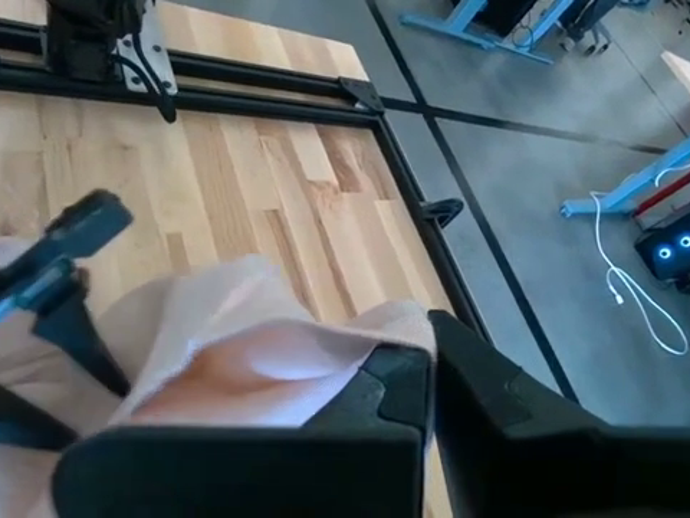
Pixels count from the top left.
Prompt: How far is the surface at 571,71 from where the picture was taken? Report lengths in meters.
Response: ~3.286 meters

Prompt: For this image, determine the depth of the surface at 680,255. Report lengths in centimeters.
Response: ~221.3 centimeters

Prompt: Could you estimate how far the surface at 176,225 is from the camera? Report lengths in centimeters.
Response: ~46.4 centimeters

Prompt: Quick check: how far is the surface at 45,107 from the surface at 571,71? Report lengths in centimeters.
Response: ~363.9 centimeters

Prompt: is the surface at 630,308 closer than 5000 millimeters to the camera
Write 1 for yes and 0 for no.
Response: 1

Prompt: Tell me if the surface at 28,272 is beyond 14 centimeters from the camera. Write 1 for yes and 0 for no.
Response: 1

